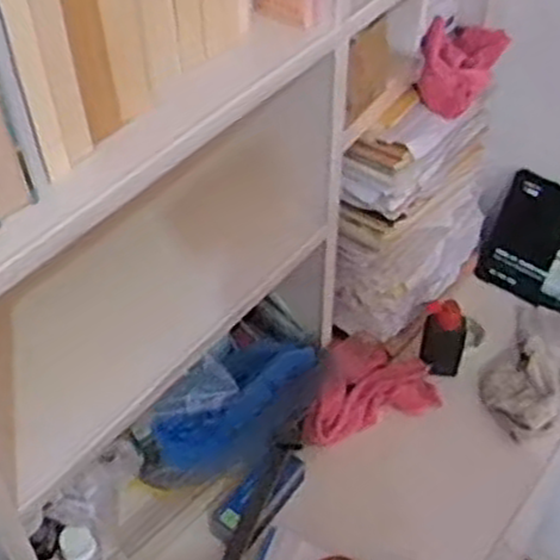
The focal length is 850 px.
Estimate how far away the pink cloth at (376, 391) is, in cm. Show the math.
Opposite edges: (313, 401), (442, 401)
True span ~ 14.8 cm
Span in pixels = 442 - 313 = 129 px
Distance = focal length * true span / span in pixels = 850 * 14.8 / 129 = 97.5 cm
